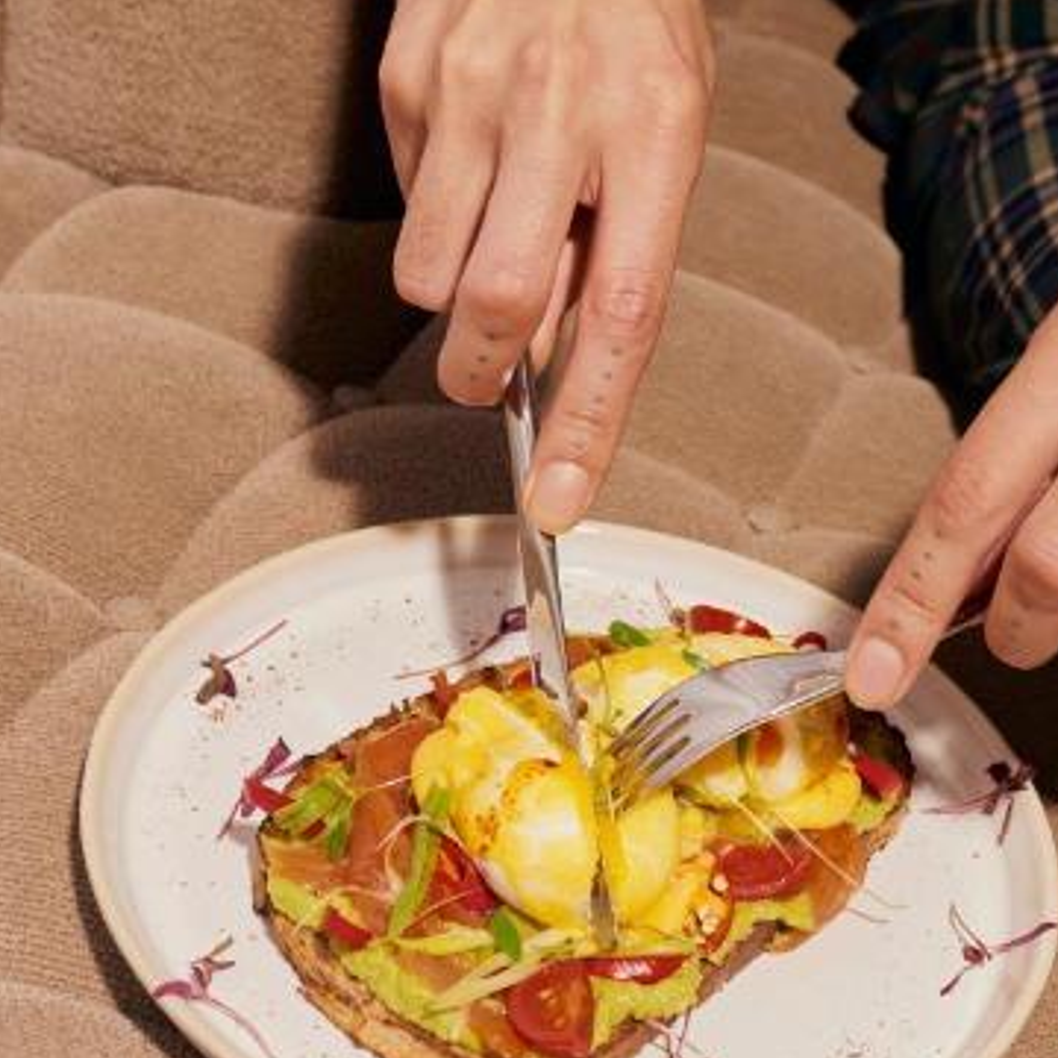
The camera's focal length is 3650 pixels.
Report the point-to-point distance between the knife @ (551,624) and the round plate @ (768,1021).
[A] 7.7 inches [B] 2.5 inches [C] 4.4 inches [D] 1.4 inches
C
